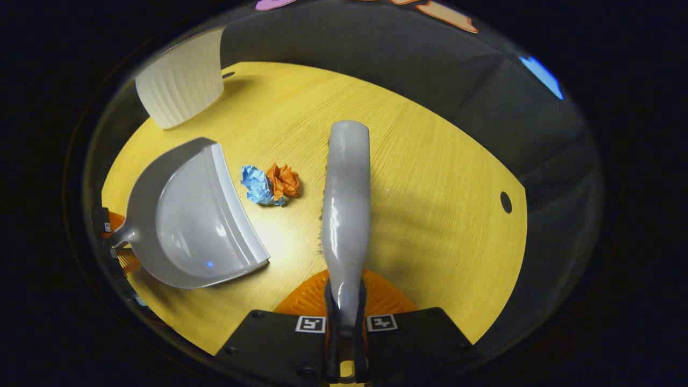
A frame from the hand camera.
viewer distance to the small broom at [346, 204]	9.8 centimeters
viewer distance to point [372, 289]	9.9 centimeters
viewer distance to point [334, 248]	9.4 centimeters
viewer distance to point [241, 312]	14.6 centimeters
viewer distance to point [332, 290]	9.5 centimeters
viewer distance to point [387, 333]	5.5 centimeters
